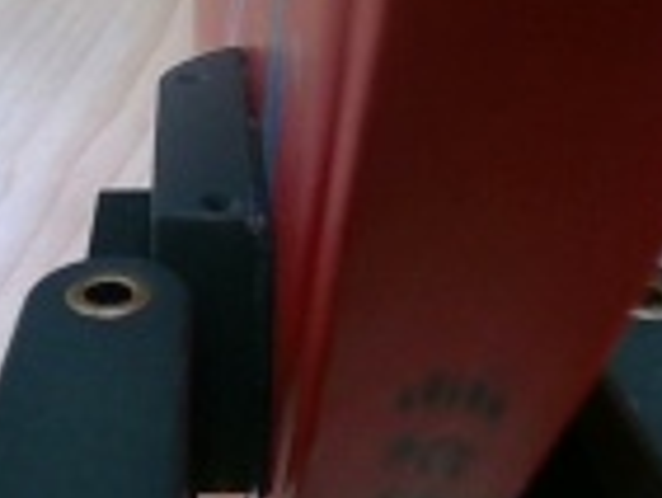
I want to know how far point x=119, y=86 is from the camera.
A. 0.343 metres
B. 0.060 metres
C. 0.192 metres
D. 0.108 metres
A

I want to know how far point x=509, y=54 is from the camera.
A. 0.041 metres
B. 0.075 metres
A

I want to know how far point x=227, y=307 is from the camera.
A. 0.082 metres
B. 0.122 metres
A

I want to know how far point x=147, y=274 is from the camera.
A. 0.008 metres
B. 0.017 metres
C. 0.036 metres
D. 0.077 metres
D

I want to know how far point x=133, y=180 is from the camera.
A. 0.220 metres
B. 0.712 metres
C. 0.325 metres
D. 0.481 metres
C

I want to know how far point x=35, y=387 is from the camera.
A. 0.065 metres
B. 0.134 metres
A

